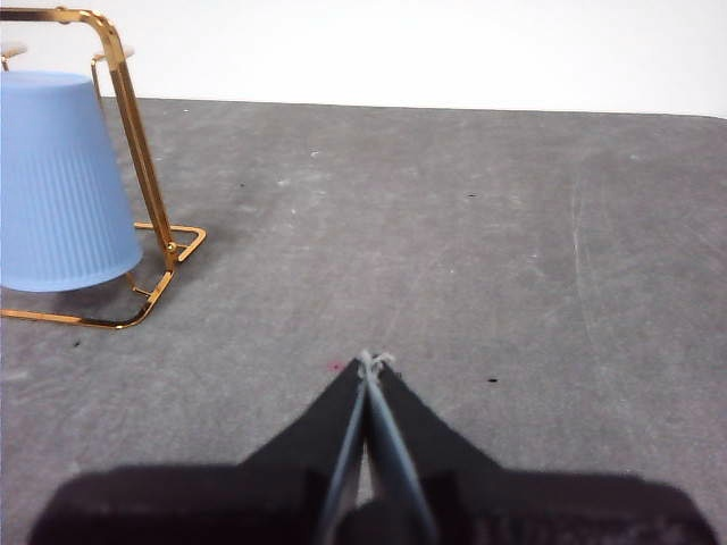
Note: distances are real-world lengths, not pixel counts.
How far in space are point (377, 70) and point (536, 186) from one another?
0.318 meters

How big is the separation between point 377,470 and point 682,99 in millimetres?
764

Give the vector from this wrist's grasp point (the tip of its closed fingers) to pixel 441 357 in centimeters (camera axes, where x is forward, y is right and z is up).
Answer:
(16.8, 4.1, -2.5)

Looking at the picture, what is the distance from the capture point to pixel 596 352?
0.307 m

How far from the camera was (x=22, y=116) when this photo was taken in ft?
0.815

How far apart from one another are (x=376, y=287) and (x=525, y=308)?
10.2cm

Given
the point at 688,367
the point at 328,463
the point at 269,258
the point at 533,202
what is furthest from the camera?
the point at 533,202

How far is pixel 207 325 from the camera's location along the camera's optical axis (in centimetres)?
32.4

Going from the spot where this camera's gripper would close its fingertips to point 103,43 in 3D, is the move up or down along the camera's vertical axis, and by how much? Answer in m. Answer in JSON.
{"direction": "up", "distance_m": 0.152}

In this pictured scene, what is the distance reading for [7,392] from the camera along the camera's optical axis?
276mm

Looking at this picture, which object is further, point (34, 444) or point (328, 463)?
point (34, 444)

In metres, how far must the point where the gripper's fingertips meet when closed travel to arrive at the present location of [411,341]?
0.182

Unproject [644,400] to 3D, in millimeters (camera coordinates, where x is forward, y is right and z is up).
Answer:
(276, 146, -69)

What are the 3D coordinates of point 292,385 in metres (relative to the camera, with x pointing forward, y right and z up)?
(0.283, -0.044, -0.063)

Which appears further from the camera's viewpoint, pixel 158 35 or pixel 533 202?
pixel 158 35

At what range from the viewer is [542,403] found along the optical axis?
0.899 ft

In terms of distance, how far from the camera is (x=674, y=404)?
274mm

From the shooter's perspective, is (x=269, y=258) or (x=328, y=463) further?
(x=269, y=258)

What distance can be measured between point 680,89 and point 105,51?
0.695 m

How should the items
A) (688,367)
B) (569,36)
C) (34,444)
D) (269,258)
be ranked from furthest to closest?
1. (569,36)
2. (269,258)
3. (688,367)
4. (34,444)

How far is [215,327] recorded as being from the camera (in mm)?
323

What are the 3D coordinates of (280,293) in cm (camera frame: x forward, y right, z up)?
(35.3, -6.4, -1.6)

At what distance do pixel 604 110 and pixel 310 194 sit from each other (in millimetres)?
464

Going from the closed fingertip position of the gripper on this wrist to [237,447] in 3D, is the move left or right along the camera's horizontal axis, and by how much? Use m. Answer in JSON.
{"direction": "left", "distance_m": 0.065}

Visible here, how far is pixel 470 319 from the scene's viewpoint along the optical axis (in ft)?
1.088

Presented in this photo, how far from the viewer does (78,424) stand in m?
0.259

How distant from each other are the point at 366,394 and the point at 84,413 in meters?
0.218
